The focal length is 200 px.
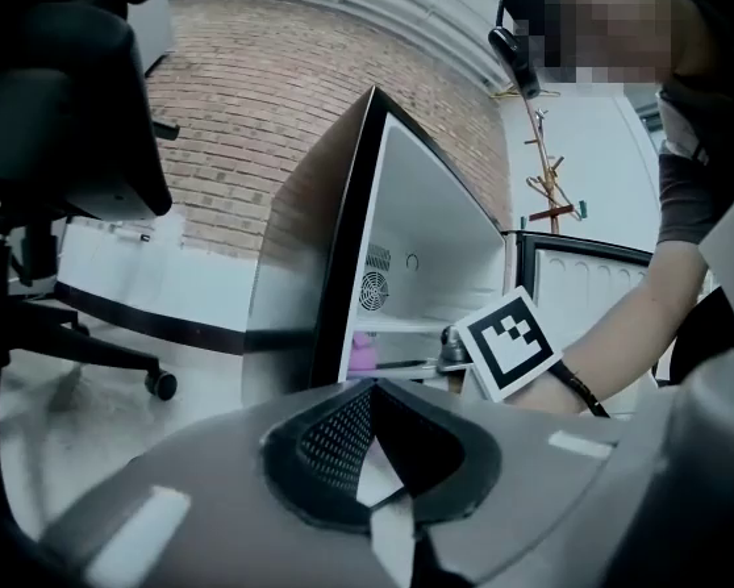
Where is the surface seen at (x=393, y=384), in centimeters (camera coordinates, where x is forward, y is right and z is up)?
(10.1, 1.4, -4.9)

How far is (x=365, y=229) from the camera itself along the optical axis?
0.453 ft

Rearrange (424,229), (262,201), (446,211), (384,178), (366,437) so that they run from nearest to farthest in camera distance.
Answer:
(366,437) < (384,178) < (446,211) < (424,229) < (262,201)

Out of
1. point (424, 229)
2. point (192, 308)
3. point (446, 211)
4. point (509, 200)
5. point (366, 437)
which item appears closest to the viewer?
point (366, 437)

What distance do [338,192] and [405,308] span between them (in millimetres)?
384

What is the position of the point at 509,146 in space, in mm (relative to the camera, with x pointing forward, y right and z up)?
(1301, 1302, 1345)

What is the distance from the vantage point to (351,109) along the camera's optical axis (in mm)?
153

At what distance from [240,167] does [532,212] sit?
184.3 cm

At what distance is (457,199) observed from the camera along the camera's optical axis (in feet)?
0.833

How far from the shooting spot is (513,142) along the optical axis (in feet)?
4.119

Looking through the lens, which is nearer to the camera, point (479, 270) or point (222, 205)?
point (479, 270)

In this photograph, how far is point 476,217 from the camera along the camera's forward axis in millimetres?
294

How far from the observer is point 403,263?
0.473 meters

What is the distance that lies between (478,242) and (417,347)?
0.976ft

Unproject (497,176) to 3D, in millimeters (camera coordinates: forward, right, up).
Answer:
(1234, 1023, 914)

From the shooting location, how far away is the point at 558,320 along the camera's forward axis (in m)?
0.299

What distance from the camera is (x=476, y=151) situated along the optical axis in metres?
1.143

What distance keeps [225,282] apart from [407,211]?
68.6 centimetres

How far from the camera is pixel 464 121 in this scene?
1102mm

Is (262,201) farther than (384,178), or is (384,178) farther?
(262,201)

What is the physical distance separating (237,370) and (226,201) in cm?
63.2

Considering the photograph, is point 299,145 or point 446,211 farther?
point 299,145

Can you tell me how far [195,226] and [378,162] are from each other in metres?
0.829
